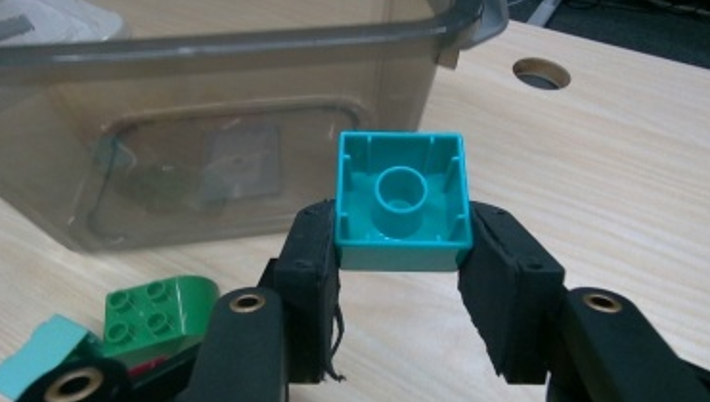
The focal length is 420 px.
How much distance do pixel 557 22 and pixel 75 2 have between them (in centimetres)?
192.8

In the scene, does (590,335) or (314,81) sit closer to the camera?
(590,335)

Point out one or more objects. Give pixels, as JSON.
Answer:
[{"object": "clear box", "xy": [198, 121]}]

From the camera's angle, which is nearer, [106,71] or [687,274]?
[106,71]

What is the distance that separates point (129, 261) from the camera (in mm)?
232

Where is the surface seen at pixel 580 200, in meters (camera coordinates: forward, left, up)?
(0.267, -0.147, 0.001)

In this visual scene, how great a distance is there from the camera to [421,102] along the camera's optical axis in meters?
0.182

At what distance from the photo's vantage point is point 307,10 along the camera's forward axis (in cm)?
28.0

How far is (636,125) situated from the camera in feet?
1.041

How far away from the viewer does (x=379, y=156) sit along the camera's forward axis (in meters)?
0.103

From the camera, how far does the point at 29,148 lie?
0.537 feet

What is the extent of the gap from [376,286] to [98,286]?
14.8 cm

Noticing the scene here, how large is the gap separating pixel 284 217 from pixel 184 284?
60 mm

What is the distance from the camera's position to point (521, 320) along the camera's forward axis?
72 millimetres

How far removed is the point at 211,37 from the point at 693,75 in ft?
1.393

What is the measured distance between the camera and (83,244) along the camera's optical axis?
220 mm

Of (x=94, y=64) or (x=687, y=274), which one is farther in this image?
(x=687, y=274)

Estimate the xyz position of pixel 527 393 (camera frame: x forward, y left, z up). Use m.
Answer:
(0.189, -0.080, -0.089)
